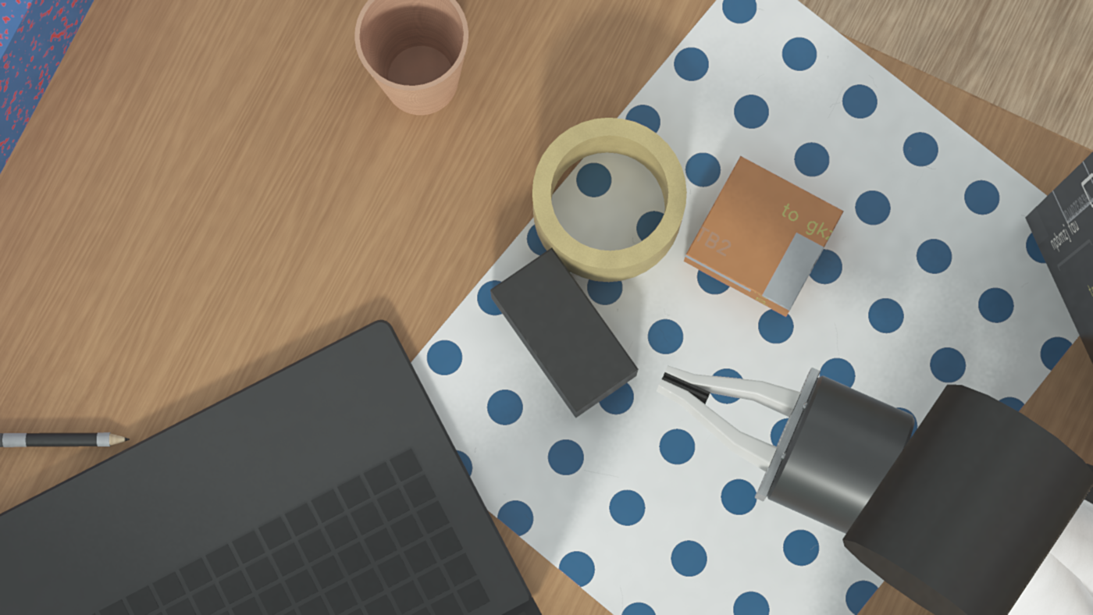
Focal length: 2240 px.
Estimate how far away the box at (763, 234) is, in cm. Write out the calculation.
Real size ≈ 7.9 cm
Endpoints: (734, 288), (791, 183)
Size in pixels = √((791 − 734)² + (288 − 183)²) = 119 px
Distance = focal length × real size ÷ size in pixels = 2240 × 7.9 ÷ 119 = 148.7 cm
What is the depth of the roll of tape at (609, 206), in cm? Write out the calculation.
Real size ≈ 10.6 cm
Endpoints: (609, 118), (609, 281)
Size in pixels = 281 − 118 = 163 px
Distance = focal length × real size ÷ size in pixels = 2240 × 10.6 ÷ 163 = 145.7 cm
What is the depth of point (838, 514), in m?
1.313
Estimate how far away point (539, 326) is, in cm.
144.1
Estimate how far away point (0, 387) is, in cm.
147.2
